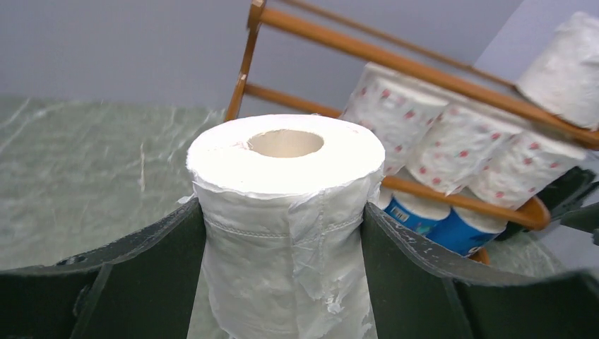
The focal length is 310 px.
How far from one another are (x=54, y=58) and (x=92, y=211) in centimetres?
27.7

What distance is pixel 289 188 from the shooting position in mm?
117

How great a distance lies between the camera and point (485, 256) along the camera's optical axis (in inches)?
22.96

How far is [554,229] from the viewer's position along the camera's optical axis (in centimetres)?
71.2

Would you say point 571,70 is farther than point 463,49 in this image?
No

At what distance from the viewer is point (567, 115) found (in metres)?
0.379

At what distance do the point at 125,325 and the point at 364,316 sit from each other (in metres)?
0.125

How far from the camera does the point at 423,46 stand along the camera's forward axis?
745 millimetres

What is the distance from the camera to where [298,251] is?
0.125 metres

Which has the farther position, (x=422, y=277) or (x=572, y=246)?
(x=572, y=246)

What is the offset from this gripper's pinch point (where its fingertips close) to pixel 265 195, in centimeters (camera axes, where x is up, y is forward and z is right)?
(0.8, -3.4, -0.6)

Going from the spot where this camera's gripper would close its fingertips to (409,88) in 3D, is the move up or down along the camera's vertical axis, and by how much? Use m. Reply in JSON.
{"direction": "up", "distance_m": 0.112}

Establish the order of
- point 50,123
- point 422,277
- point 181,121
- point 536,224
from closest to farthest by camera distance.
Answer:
point 422,277 → point 536,224 → point 50,123 → point 181,121

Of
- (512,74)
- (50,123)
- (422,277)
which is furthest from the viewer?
(512,74)

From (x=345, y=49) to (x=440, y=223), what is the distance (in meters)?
0.321

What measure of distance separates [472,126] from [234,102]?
29.5 cm

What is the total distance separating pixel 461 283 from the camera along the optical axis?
5.8cm

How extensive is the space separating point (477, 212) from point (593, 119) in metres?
0.183

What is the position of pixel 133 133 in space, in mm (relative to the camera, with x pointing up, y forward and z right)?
(65, 527, -287)

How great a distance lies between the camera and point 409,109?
344 mm

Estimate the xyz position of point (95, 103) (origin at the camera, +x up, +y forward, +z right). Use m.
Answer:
(0.124, 0.550, -0.371)

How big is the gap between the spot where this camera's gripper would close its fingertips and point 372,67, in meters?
0.265

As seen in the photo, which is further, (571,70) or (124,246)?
(571,70)

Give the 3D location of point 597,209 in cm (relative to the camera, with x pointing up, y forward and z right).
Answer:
(-4.0, 31.7, 31.3)

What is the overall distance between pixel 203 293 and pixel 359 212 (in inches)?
12.40

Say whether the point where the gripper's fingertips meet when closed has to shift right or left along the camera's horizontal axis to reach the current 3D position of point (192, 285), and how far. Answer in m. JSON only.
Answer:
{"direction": "left", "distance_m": 0.036}

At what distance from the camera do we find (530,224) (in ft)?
1.479
